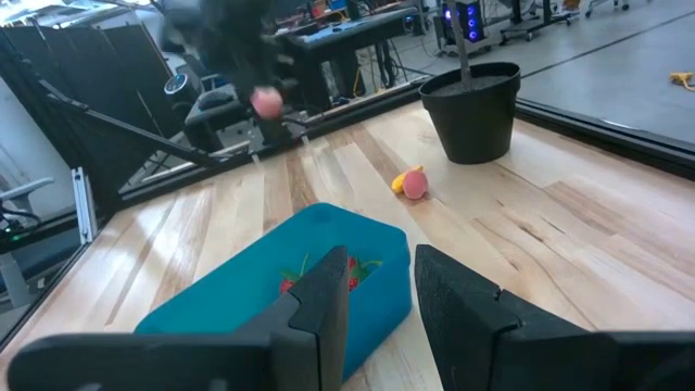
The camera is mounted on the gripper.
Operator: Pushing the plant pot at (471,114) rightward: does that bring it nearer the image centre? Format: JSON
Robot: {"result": "no"}
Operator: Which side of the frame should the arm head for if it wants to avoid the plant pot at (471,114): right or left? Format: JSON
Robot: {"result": "left"}
